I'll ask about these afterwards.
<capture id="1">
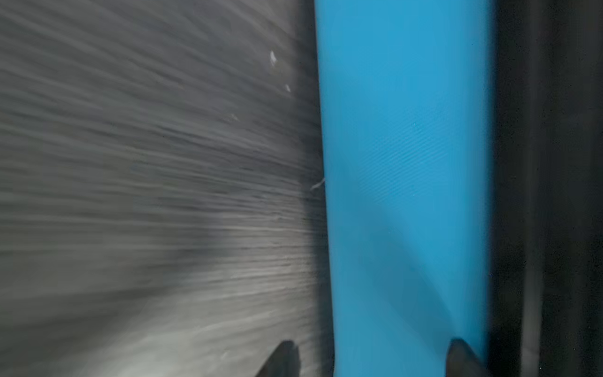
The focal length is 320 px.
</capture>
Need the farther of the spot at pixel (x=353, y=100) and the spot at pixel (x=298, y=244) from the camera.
spot at pixel (x=298, y=244)
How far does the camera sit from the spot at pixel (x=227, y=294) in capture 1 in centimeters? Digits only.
13.0
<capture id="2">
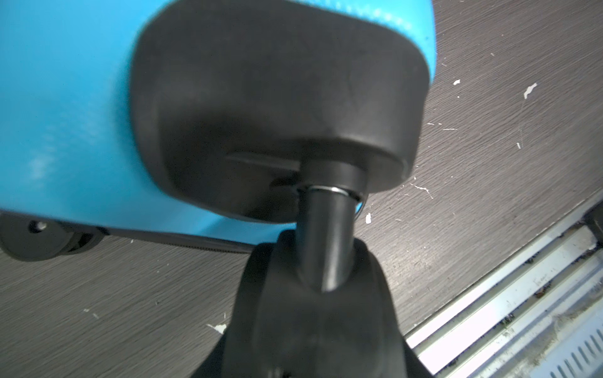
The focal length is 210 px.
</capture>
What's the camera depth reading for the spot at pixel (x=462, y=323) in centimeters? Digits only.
23.1
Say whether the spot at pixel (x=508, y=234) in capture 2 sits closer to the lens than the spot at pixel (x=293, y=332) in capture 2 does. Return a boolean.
False
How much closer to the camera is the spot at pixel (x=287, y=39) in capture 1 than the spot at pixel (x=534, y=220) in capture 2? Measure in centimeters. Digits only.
12.7
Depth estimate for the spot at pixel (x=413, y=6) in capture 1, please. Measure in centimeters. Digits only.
8.2
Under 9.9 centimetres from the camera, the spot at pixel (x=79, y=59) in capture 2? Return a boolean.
True
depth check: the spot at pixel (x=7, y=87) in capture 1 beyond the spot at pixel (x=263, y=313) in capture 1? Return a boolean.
False
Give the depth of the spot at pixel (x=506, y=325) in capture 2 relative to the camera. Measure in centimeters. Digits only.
23.4
